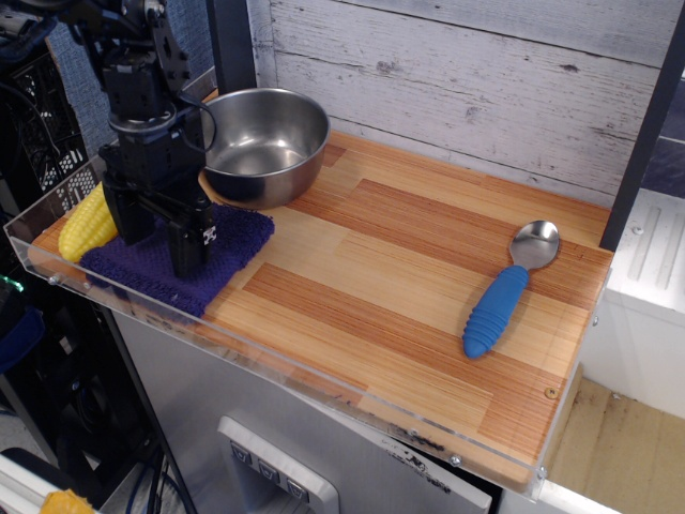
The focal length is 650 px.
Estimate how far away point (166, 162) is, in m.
0.409
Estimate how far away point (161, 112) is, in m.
0.388
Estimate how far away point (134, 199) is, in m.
0.446
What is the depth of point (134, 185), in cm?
41.7
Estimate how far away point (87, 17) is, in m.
0.316
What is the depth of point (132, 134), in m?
0.381
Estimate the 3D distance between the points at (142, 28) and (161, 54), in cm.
1.9
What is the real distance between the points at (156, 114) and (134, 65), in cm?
3.0
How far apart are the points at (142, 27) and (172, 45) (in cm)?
3.6
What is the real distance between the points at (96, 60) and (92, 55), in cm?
0.6
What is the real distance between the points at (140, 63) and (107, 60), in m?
0.020
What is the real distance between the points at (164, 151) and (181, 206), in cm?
4.0
